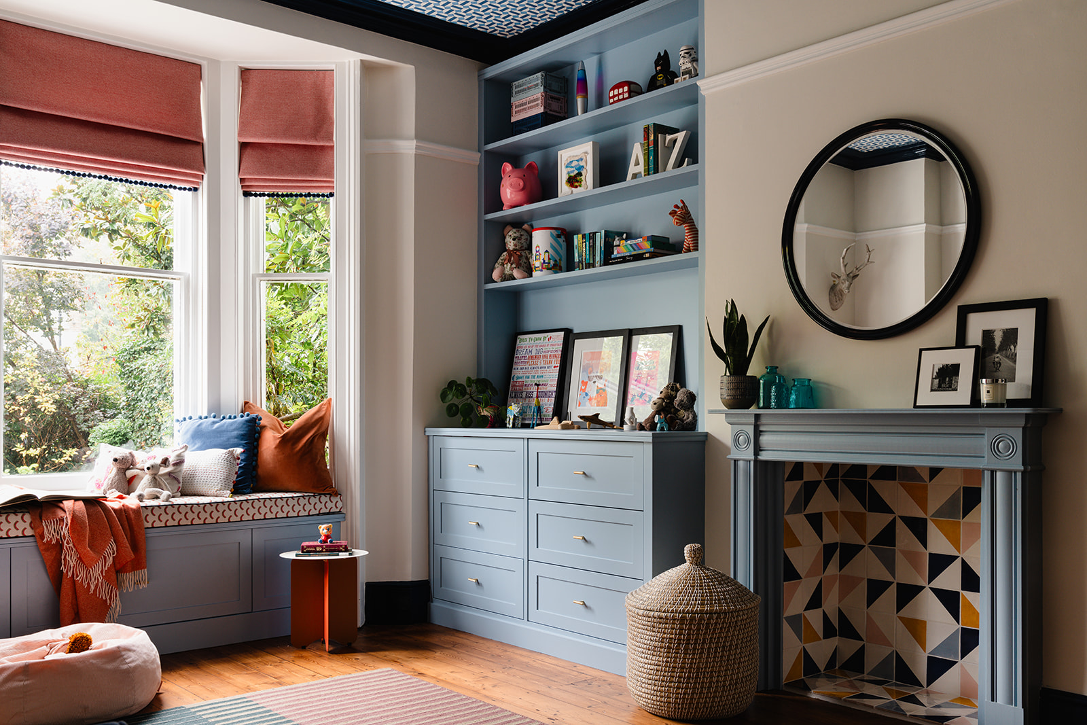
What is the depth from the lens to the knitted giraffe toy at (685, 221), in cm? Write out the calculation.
Opposite edges: (680, 200), (698, 250)
Actual size across the view ≈ 22.1 cm
Size in the image = √((698 - 680)² + (250 - 200)²) = 53 px
Focal length ≈ 880 px
Depth = focal length · actual size / size in the image = 880 · 22.1 / 53 = 366.9 cm
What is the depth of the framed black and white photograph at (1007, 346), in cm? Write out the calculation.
Opposite edges: (1007, 300), (1007, 406)
Actual size across the view ≈ 31.1 cm
Size in the image = 406 - 300 = 106 px
Depth = focal length · actual size / size in the image = 880 · 31.1 / 106 = 258.2 cm
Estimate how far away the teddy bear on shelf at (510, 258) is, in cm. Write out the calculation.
Opposite edges: (511, 224), (511, 279)
Actual size across the view ≈ 27.8 cm
Size in the image = 279 - 224 = 55 px
Depth = focal length · actual size / size in the image = 880 · 27.8 / 55 = 444.8 cm
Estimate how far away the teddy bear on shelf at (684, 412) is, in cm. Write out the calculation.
Opposite edges: (685, 387), (682, 431)
Actual size across the view ≈ 17.4 cm
Size in the image = √((685 - 682)² + (431 - 387)²) = 44 px
Depth = focal length · actual size / size in the image = 880 · 17.4 / 44 = 348.0 cm
